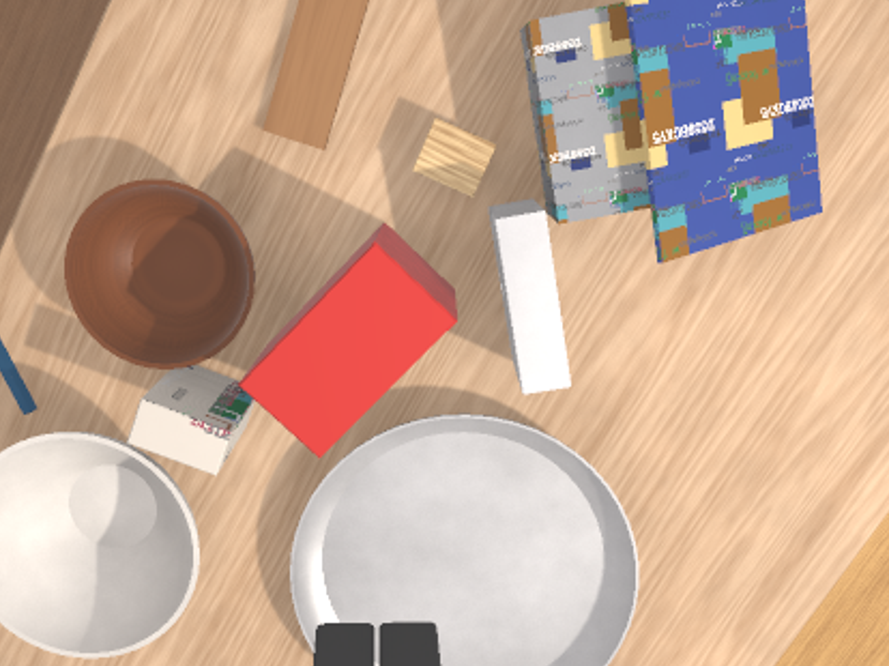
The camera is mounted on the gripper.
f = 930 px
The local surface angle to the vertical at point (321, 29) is 90°.
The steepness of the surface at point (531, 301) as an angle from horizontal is 0°.
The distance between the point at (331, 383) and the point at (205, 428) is 69 mm.
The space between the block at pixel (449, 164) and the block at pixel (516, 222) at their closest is 11 mm.
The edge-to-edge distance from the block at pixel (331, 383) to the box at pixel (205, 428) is 22 mm.
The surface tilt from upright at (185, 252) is 90°.
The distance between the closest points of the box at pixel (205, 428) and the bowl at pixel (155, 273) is 5 mm.
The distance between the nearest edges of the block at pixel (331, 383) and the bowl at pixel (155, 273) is 16 mm.
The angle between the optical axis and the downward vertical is 13°.
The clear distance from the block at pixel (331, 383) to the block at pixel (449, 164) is 33 mm.
